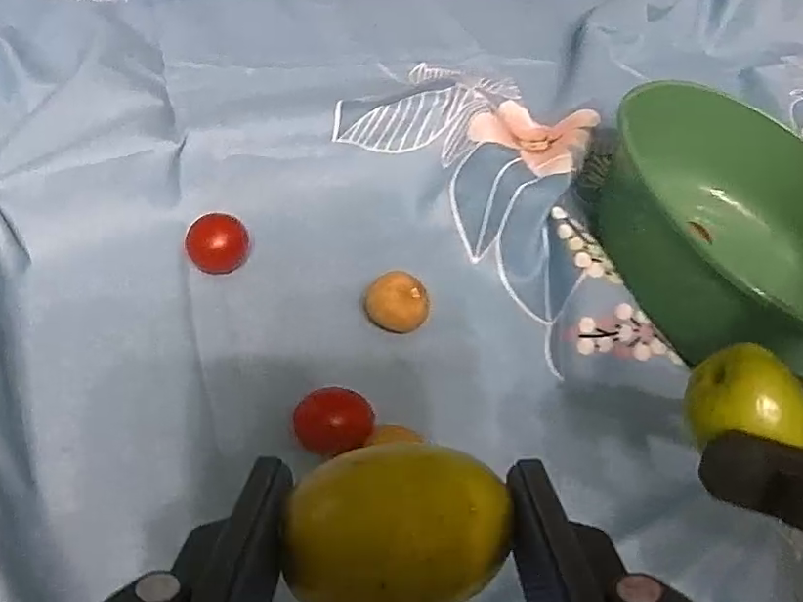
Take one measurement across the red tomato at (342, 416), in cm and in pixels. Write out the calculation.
Actual span ≈ 3.0 cm
Edges: (294, 432), (371, 407)
Span in the image = √((371 - 294)² + (432 - 407)²) = 81 px
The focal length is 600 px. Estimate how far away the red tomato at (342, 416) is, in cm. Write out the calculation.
Distance from the camera = focal length × actual span / span in the image = 600 × 3.0 / 81 = 22.2 cm
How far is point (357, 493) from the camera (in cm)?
9.6
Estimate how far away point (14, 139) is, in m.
0.264
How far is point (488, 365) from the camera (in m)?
0.265
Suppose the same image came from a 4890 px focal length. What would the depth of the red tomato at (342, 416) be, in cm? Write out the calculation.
Distance from the camera = focal length × actual span / span in the image = 4890 × 3.0 / 81 = 181.1 cm
